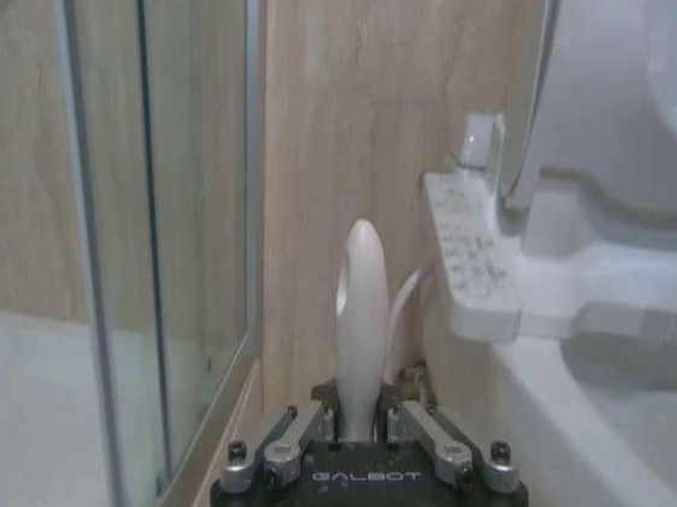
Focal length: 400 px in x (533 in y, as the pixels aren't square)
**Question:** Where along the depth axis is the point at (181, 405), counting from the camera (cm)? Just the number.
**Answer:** 59

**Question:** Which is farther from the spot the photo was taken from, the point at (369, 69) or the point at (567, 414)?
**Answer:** point at (369, 69)

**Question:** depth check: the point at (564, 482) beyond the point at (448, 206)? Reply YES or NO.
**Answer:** NO

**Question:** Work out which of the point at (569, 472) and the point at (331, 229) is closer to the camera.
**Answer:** point at (569, 472)

